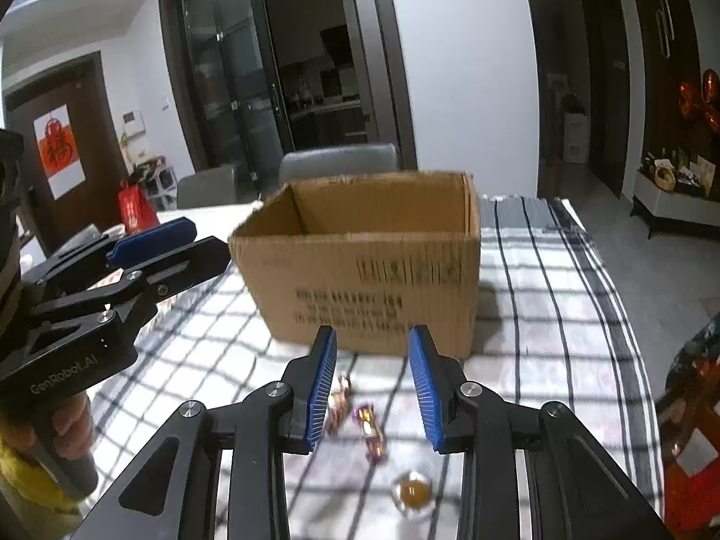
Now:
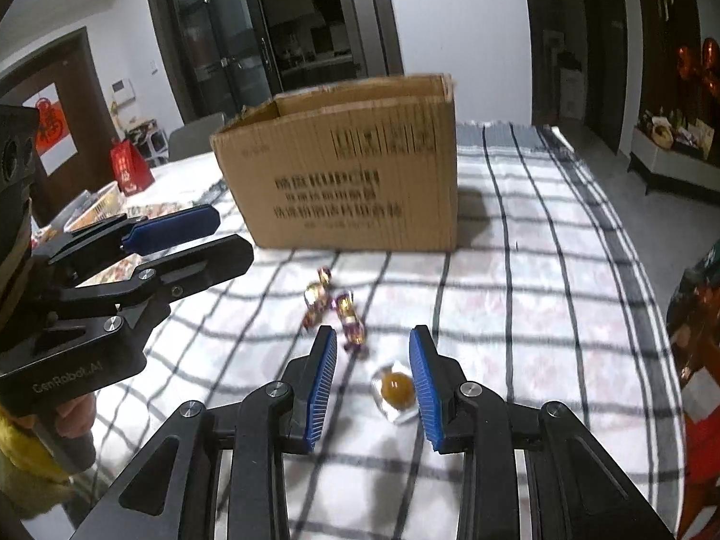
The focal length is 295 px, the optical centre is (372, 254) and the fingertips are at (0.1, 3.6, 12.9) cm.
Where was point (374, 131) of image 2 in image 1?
[400, 262]
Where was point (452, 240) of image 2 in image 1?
[467, 349]
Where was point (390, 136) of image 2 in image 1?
[416, 268]
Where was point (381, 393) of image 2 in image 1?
[399, 496]
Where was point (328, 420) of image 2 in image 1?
[353, 517]
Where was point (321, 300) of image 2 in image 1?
[342, 407]
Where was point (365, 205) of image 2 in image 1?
[386, 323]
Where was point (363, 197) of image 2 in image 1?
[385, 316]
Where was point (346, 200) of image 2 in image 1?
[367, 317]
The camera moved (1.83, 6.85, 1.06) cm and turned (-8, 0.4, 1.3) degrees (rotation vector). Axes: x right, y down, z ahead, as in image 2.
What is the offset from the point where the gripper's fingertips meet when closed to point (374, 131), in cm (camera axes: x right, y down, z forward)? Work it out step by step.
In image 1: (400, 262)
Lens distortion: too large to triangulate
Estimated depth ≈ 21.0 cm
Right of the camera ≈ 0.1 cm
Down from the camera ≈ -9.3 cm
Offset = (right, down, depth) − fingertips = (0.1, -9.3, 21.0) − (0.1, 3.6, 12.9) = (0.0, -12.9, 8.1) cm
Between the fingers? no
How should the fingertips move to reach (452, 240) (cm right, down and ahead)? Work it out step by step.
In image 1: (467, 349)
Lens distortion: too large to triangulate
Estimated depth ≈ 27.1 cm
Right of the camera ≈ 7.5 cm
Down from the camera ≈ -1.3 cm
Offset = (right, down, depth) − fingertips = (7.5, -1.3, 27.1) − (0.1, 3.6, 12.9) = (7.4, -4.9, 14.2) cm
Between the fingers? no
